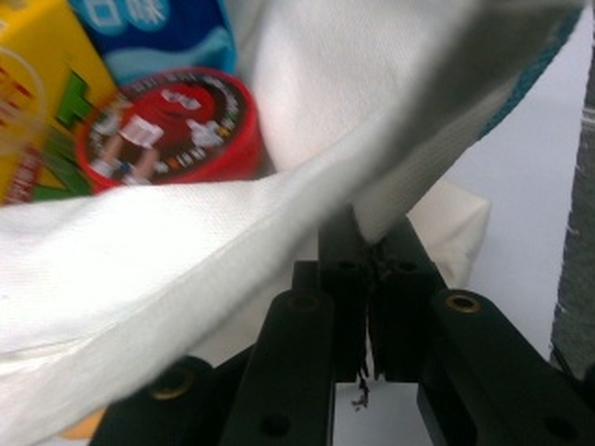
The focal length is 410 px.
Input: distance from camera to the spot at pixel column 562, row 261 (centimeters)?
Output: About 17.6 centimeters
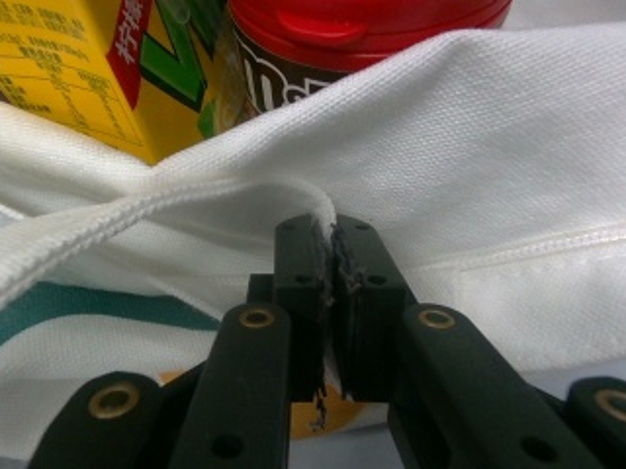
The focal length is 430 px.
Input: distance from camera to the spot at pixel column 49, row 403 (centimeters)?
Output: About 9.0 centimeters
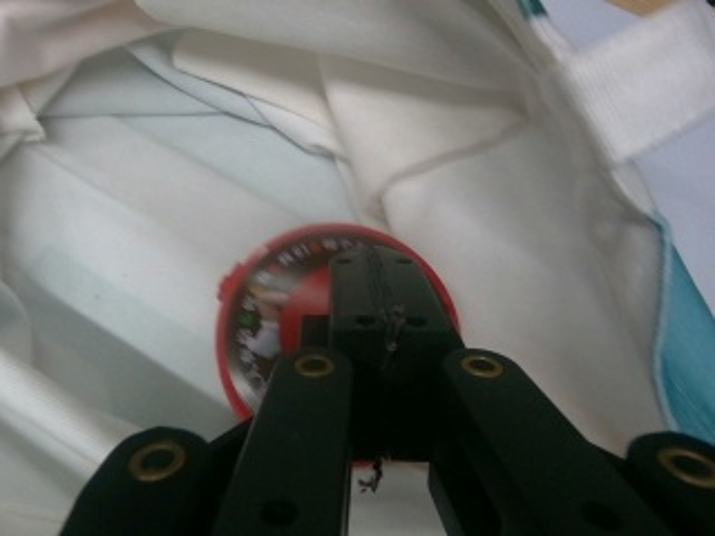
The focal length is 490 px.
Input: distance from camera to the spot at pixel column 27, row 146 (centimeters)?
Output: About 20.4 centimeters
